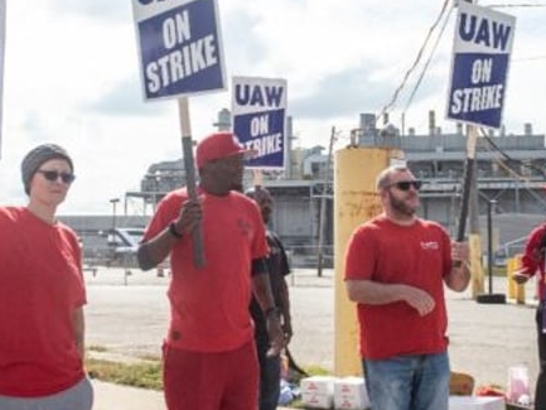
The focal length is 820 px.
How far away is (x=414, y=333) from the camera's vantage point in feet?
14.2

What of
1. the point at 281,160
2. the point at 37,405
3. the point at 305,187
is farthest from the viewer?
the point at 305,187

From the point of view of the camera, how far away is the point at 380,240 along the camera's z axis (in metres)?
4.40

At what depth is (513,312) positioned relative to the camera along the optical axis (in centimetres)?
1723

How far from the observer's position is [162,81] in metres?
4.44

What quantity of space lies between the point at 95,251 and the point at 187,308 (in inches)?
2128

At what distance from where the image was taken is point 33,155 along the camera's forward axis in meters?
3.44

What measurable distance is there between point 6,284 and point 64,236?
0.39 m

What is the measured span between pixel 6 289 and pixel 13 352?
24 centimetres

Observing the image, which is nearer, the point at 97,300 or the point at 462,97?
the point at 462,97

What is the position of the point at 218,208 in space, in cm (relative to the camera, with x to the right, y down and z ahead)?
(-28, 2, 420)

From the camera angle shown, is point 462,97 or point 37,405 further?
point 462,97

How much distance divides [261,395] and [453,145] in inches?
2764

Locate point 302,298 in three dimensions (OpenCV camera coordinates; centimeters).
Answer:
(79, 253, 2227)

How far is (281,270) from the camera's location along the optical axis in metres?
6.07

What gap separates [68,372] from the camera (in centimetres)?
330

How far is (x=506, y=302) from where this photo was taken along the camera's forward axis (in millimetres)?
20216

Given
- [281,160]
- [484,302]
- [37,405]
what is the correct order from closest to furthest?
[37,405] < [281,160] < [484,302]

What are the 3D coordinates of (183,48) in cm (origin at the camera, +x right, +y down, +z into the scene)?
(-48, -85, 445)

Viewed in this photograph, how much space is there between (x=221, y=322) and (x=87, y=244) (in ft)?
235

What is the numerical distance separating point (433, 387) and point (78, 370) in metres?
1.96

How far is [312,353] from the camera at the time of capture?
11108 mm

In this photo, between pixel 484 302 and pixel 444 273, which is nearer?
pixel 444 273
